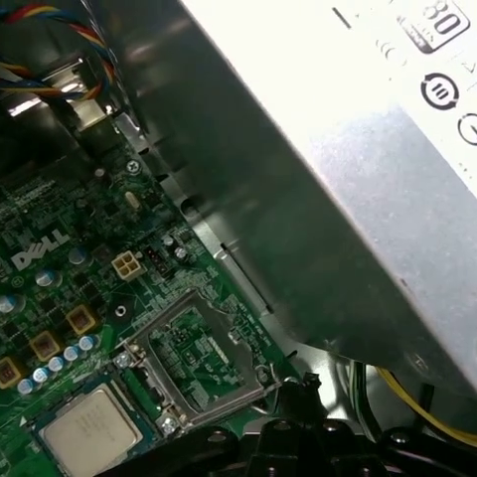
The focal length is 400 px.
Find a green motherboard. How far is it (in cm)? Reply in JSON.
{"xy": [108, 340], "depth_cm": 18.1}
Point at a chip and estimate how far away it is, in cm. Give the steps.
Pixel: (47, 347)
Edges: (38, 334), (53, 355)
Size in pixels = sqrt((53 - 38)**2 + (355 - 334)**2) = 26 px
True size ~ 1.1 cm
Depth = focal length * true size / size in pixels = 400 * 1.1 / 26 = 16.9 cm
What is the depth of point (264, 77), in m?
0.061
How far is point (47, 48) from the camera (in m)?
0.149
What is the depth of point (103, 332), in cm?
18.2
